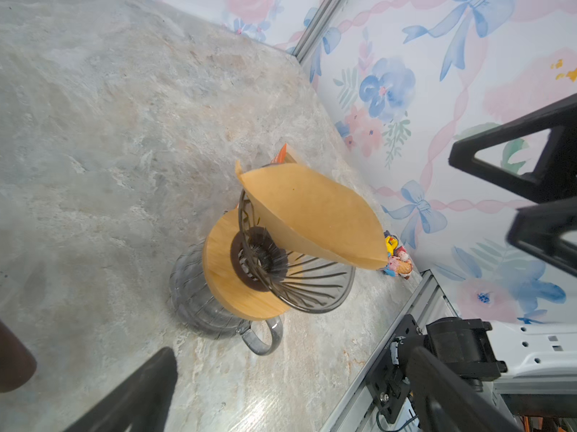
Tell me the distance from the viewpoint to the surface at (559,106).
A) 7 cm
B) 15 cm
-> B
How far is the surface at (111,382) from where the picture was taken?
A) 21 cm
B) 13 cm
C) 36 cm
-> A
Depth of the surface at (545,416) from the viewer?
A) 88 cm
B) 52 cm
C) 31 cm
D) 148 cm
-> B
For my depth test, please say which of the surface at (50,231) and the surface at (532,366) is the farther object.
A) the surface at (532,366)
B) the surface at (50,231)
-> A
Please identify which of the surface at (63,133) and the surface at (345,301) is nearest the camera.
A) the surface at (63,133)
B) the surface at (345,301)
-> A
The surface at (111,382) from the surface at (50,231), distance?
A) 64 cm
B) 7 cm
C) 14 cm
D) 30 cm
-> C
